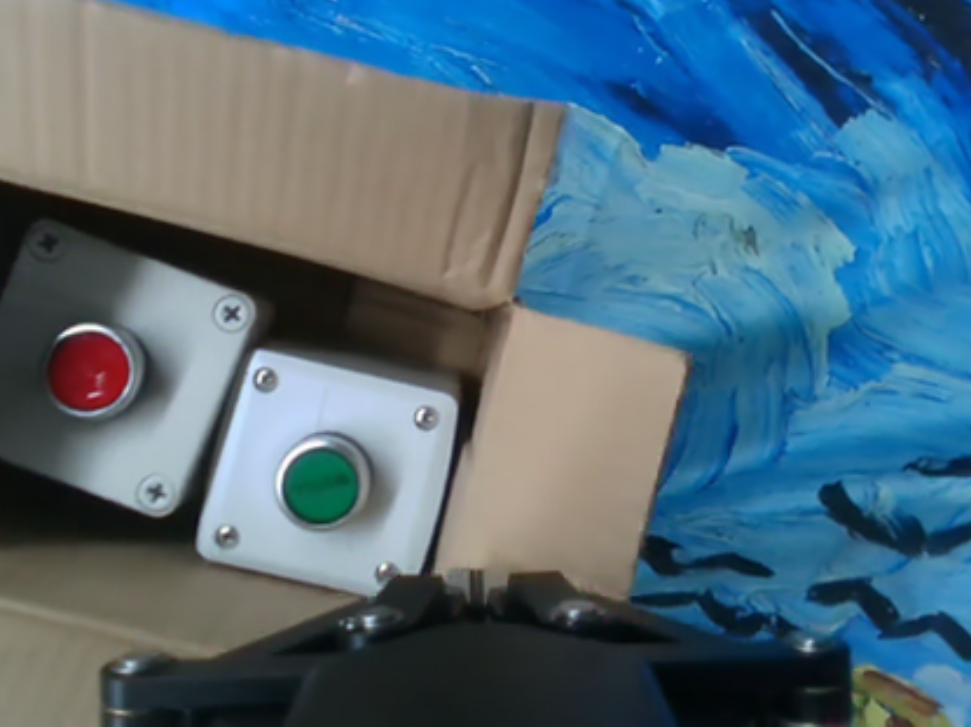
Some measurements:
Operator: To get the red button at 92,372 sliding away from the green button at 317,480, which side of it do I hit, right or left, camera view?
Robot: Right.
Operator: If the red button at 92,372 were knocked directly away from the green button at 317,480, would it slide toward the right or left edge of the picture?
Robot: Left.
